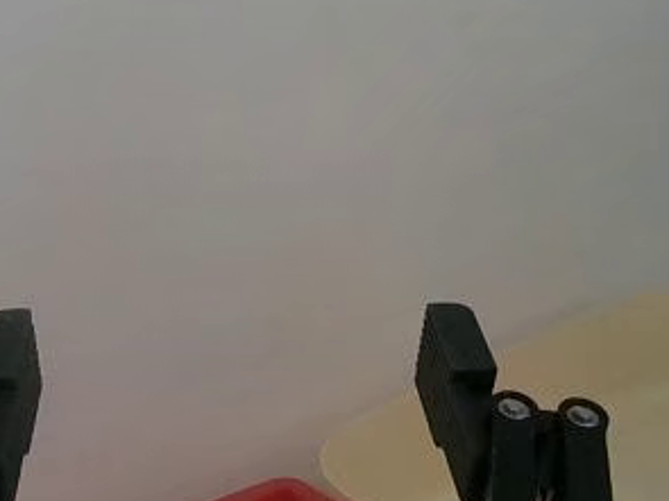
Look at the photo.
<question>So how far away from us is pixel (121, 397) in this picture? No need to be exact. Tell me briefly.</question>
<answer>Along the camera's viewing axis, pixel (121, 397) is 484 millimeters out.</answer>
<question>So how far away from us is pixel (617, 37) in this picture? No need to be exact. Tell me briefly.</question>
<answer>Along the camera's viewing axis, pixel (617, 37) is 631 millimeters out.</answer>
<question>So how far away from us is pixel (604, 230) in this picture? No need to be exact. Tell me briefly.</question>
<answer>Along the camera's viewing axis, pixel (604, 230) is 683 millimeters out.</answer>
